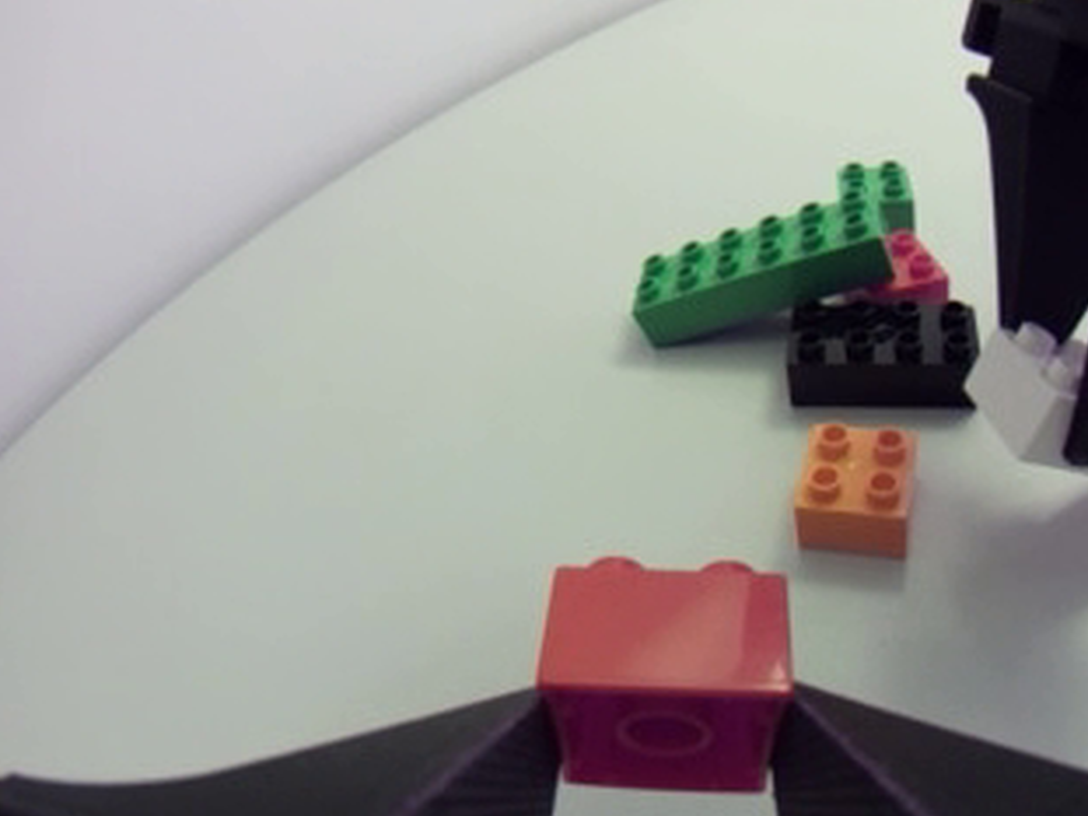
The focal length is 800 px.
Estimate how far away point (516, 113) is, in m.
0.50
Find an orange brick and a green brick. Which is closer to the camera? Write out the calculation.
Orange brick: at (855, 481), depth ≈ 21.3 cm
Green brick: at (778, 264), depth ≈ 26.1 cm
Comparison: 21.3 < 26.1
Answer: orange brick
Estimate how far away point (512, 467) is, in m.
0.27
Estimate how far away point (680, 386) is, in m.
0.28
